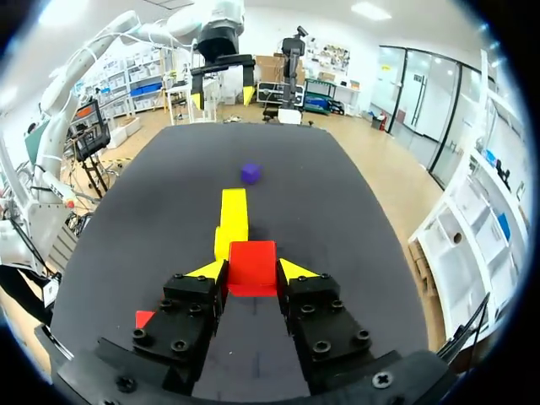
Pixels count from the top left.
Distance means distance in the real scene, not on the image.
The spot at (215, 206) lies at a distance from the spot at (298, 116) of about 236.2 cm.
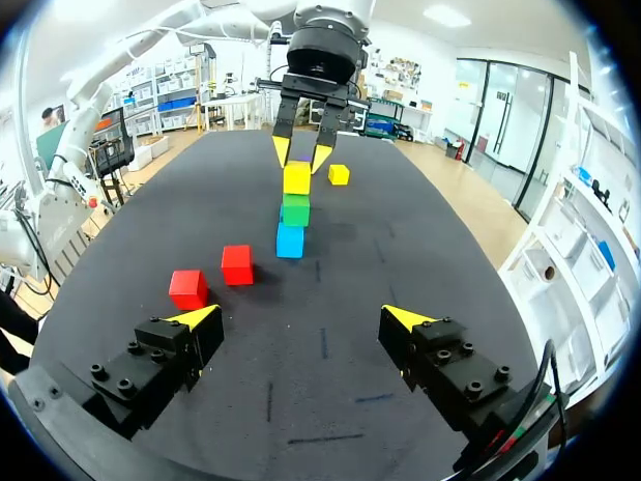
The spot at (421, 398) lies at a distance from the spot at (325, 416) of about 8.8 cm.
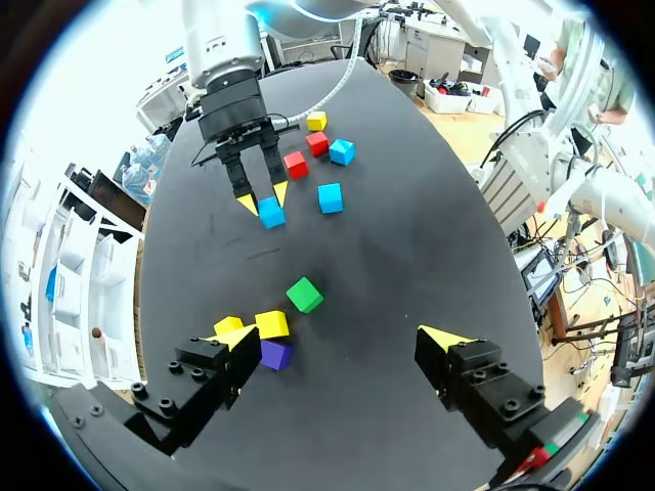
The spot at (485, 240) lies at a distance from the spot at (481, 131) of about 188.0 cm.
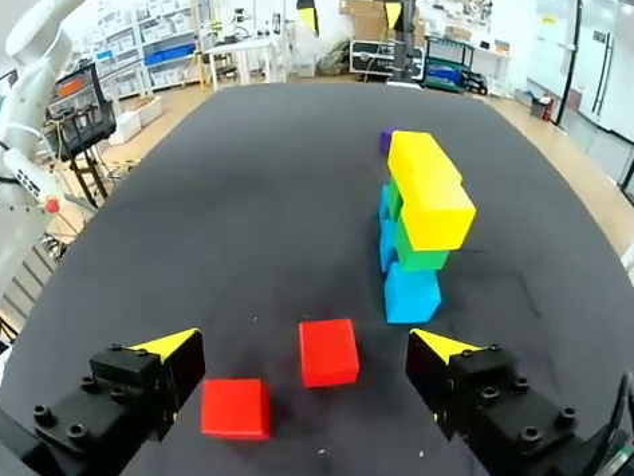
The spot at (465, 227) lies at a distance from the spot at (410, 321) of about 7.6 cm.
